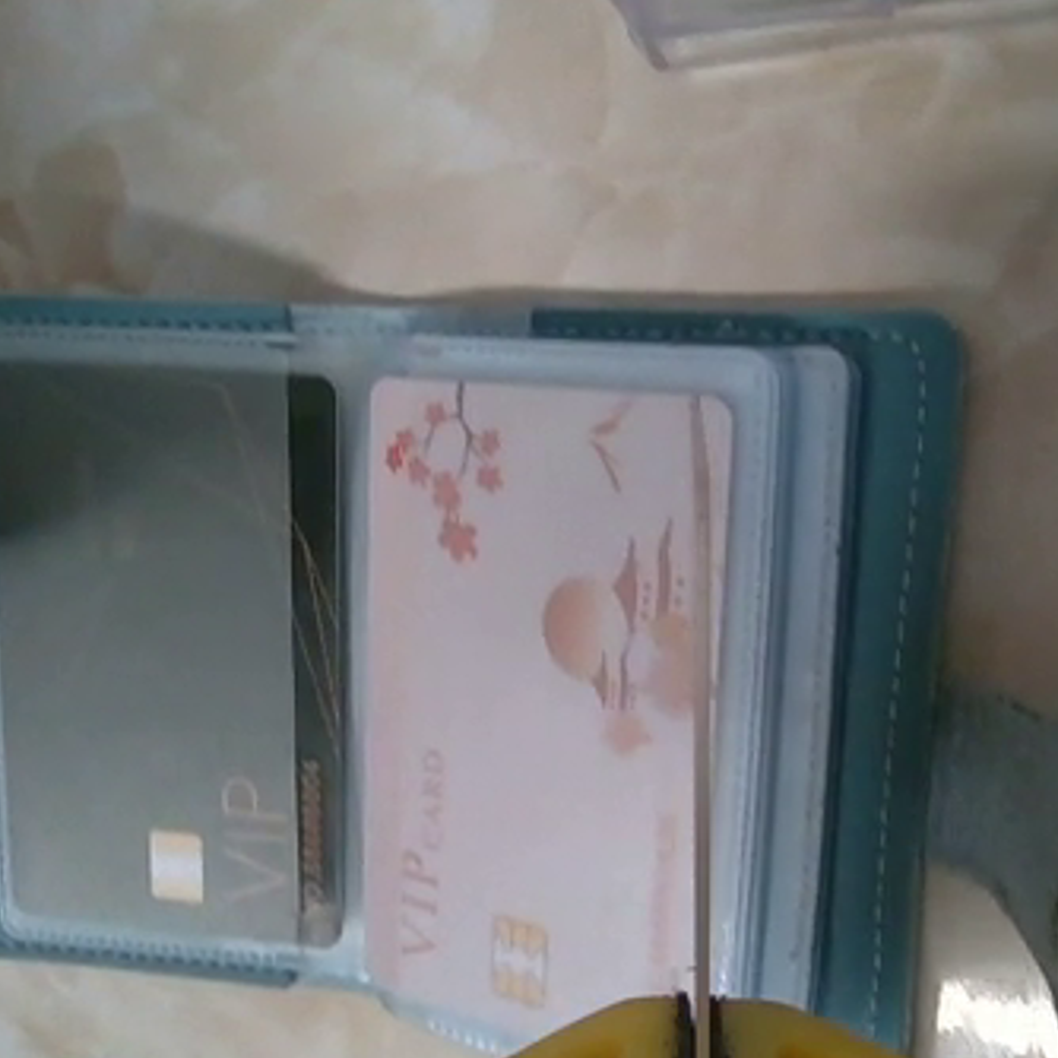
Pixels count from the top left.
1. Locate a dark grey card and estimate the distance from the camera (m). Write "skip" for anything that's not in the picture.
x=144, y=619, 0.184m
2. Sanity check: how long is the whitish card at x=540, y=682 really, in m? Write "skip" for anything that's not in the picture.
0.087
